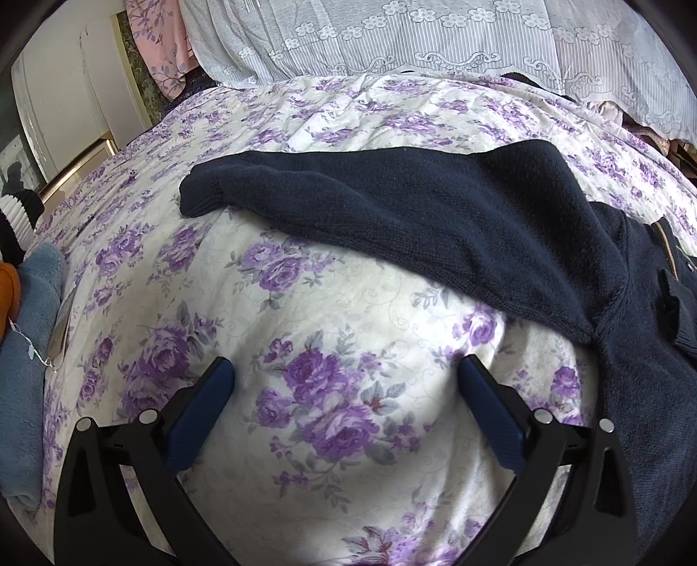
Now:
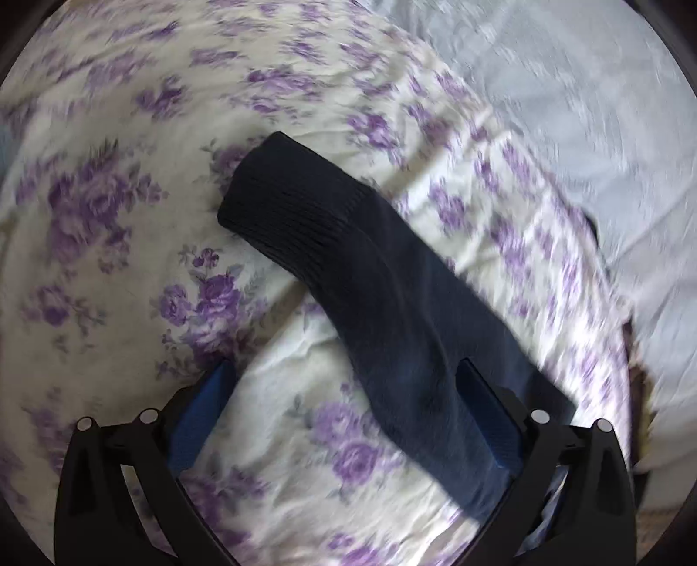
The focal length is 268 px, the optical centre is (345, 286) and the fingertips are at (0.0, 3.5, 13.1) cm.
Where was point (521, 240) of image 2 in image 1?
[420, 114]
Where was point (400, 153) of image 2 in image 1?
[285, 135]
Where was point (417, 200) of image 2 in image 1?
[300, 144]
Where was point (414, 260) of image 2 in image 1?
[299, 161]
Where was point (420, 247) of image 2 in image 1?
[300, 155]
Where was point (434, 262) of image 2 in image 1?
[316, 154]
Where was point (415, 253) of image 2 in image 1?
[299, 159]
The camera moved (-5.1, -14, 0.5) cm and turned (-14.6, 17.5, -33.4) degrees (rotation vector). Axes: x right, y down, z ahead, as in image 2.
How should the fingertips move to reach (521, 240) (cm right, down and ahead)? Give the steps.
Same point in image 1: (420, 114)
Lens distortion: too large to triangulate
Estimated depth ≈ 21.9 cm
Right of the camera ≈ 17.3 cm
Down from the camera ≈ -4.5 cm
Offset = (right, down, depth) - fingertips = (17.3, -4.5, 21.9) - (0.0, 3.5, 13.1) = (17.3, -8.0, 8.8) cm
Between the fingers? no
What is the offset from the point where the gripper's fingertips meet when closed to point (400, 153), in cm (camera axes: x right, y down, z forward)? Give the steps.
Same point in image 1: (285, 135)
Lens distortion: too large to triangulate
Estimated depth ≈ 17.5 cm
Right of the camera ≈ 4.0 cm
Down from the camera ≈ -9.6 cm
Offset = (right, down, depth) - fingertips = (4.0, -9.6, 17.5) - (0.0, 3.5, 13.1) = (4.0, -13.1, 4.4) cm
Between the fingers? no
